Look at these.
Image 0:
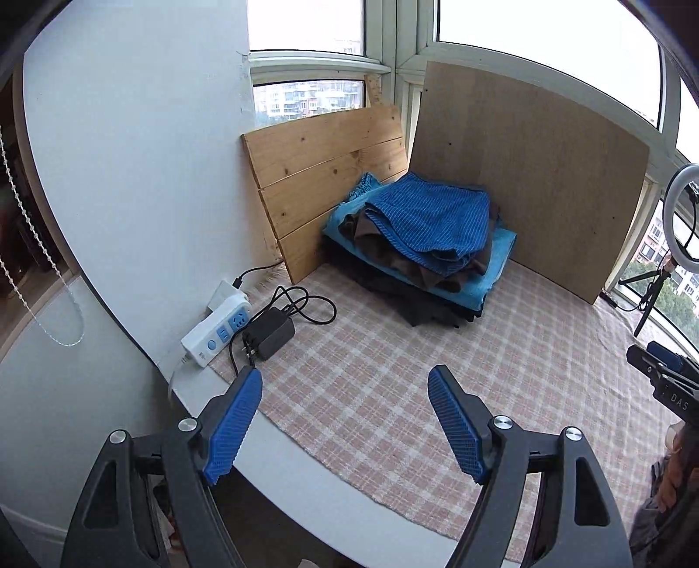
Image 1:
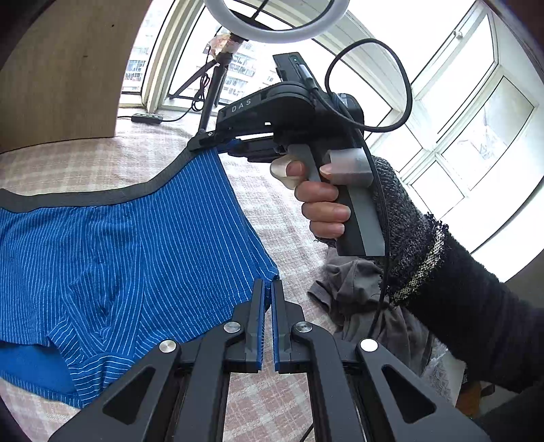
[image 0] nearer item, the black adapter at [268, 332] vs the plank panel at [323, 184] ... black adapter
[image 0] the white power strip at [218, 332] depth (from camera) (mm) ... 347
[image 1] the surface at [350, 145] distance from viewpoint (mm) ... 142
